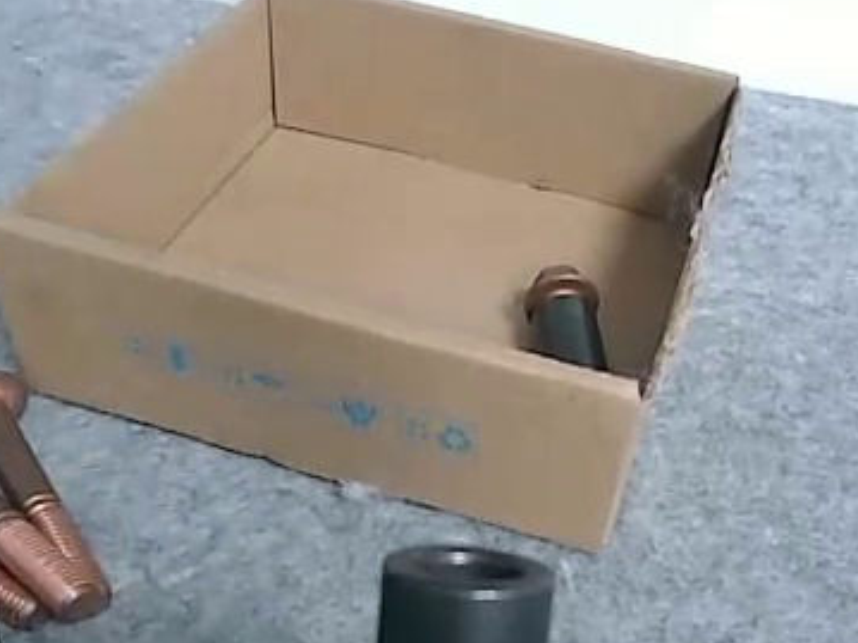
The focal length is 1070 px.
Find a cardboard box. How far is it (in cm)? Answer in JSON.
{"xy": [283, 261], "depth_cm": 31.8}
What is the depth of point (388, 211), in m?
0.340
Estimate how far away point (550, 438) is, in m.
0.230
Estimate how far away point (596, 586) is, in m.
0.247
